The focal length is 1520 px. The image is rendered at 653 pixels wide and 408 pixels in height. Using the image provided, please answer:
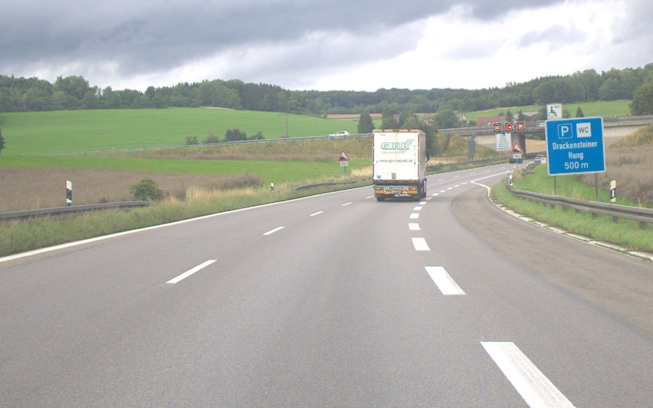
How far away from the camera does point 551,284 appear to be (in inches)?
845

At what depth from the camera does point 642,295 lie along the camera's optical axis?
19.3 metres

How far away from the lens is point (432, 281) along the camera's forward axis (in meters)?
22.0

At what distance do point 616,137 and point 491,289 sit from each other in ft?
152

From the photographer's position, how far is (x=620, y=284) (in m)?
21.3

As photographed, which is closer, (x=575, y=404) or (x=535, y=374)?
(x=575, y=404)

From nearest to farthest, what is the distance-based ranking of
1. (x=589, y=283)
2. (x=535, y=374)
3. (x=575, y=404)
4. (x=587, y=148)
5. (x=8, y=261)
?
(x=575, y=404)
(x=535, y=374)
(x=589, y=283)
(x=8, y=261)
(x=587, y=148)

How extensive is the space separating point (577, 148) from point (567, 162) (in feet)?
2.50

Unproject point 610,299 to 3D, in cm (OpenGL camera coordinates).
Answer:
(350, -117, -1866)

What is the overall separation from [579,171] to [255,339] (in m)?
52.9

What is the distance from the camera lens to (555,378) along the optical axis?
452 inches

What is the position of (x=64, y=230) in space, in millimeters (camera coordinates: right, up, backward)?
(-5738, -576, -33463)

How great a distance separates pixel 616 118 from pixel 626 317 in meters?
50.1

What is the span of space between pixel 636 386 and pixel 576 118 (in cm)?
5552

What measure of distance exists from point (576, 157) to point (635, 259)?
38.8m

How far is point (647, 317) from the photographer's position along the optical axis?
16580 millimetres

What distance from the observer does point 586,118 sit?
65638 millimetres

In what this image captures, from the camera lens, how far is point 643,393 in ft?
35.6

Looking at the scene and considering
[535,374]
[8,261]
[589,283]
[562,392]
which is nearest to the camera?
[562,392]

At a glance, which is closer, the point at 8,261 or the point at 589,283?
the point at 589,283

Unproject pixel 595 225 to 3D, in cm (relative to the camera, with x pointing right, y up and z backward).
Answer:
(703, -55, -3958)

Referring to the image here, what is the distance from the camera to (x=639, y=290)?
20120 mm
